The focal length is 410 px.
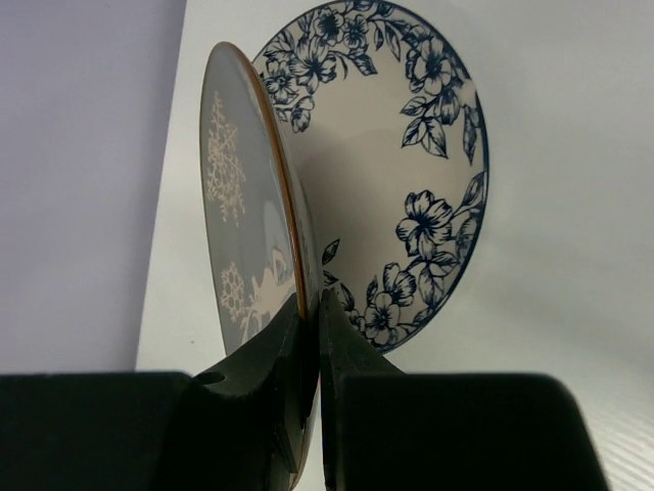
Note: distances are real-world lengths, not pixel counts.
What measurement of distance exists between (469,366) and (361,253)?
0.09 metres

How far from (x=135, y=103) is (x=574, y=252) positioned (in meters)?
0.41

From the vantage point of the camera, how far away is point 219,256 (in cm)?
26.6

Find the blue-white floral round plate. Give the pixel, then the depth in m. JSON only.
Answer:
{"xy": [409, 184], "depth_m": 0.214}

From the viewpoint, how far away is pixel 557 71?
0.19m

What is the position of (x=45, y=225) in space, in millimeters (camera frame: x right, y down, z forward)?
(-278, -23, 392)

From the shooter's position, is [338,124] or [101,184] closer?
[338,124]

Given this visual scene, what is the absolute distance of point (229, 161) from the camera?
8.48 inches

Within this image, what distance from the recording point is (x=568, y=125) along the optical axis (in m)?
0.18

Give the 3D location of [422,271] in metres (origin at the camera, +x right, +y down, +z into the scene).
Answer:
(0.047, 0.012, 0.204)

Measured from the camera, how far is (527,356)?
0.662 ft

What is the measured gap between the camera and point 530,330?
0.20 m

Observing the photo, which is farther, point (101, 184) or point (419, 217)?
point (101, 184)

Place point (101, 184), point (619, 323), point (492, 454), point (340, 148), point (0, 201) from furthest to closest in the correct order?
point (101, 184) → point (0, 201) → point (340, 148) → point (619, 323) → point (492, 454)

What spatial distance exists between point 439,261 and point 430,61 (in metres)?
0.10

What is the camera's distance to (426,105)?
7.92 inches

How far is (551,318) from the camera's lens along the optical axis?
194mm
